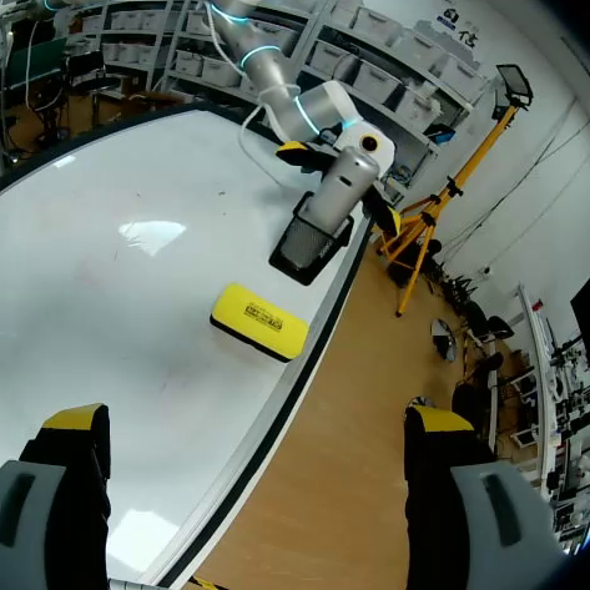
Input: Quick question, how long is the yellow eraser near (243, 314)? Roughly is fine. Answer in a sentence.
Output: End to end, the yellow eraser near (243, 314) spans about 11 centimetres.
